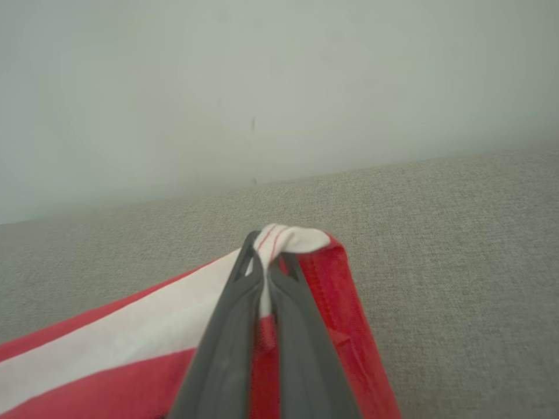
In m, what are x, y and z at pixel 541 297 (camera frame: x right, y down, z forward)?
(0.113, 0.037, 0.117)

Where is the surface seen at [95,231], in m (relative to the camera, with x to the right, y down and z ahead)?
(-0.189, 0.022, 0.288)

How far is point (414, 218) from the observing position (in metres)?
0.174

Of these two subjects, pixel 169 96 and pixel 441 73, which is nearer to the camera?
pixel 441 73

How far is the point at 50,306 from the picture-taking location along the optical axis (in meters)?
0.208

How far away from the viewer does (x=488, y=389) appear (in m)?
0.098

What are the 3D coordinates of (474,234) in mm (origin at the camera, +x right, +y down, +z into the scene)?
(105, 13, 152)

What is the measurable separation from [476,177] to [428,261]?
82 mm

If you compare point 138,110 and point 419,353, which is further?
point 138,110

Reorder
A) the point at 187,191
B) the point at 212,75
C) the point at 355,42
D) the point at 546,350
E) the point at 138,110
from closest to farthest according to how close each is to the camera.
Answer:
the point at 546,350
the point at 355,42
the point at 212,75
the point at 138,110
the point at 187,191

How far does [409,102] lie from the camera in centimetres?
33.0

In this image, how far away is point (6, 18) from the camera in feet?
1.066

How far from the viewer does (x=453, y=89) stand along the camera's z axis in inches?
12.40

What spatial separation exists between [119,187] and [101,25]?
0.757 feet

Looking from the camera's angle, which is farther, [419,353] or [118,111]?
[118,111]

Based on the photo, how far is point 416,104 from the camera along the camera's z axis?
0.330 meters

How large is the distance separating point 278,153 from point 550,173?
282 mm

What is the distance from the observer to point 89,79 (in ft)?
1.181

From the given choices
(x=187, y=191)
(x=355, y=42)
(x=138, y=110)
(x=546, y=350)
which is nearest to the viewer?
(x=546, y=350)

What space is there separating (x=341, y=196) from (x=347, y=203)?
0.011 m

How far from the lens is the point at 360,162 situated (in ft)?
1.261

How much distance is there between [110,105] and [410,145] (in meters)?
0.388
